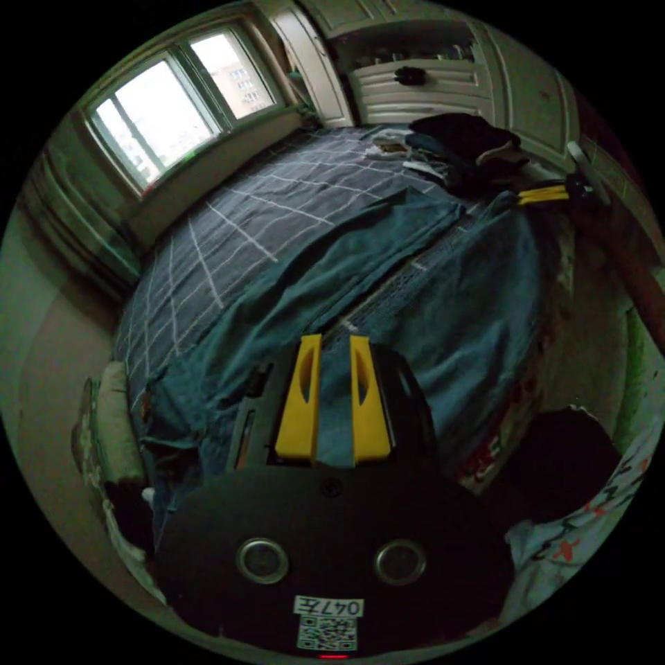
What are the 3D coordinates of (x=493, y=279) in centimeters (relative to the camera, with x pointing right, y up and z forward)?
(30.3, 11.2, 29.7)

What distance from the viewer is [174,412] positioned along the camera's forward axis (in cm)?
31.2

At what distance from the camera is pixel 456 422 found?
0.718 feet

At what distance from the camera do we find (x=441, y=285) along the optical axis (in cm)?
32.1

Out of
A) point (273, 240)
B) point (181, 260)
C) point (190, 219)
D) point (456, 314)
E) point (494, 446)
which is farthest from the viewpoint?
point (190, 219)

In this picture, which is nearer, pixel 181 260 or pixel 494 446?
pixel 494 446

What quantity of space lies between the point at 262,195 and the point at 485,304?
101.1 cm

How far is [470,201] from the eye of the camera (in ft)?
1.346

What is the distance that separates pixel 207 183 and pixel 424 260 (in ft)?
5.987

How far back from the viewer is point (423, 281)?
33.4 cm

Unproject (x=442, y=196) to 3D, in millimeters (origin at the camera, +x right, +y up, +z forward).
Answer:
(319, 423, 446)

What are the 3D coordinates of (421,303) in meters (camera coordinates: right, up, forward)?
(0.145, 0.058, 0.314)

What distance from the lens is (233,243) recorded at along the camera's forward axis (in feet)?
1.977

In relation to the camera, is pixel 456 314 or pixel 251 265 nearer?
pixel 456 314

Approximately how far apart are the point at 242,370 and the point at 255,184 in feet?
3.911

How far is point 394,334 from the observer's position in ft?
0.987

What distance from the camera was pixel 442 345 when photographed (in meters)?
0.273

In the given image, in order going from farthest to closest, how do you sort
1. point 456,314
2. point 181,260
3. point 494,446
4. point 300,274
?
point 181,260 > point 300,274 > point 456,314 > point 494,446

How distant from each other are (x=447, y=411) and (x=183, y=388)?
500 mm

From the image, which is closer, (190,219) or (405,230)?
(405,230)

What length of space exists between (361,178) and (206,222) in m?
0.892

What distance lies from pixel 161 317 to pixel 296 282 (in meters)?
0.610

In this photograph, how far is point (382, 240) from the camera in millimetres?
411
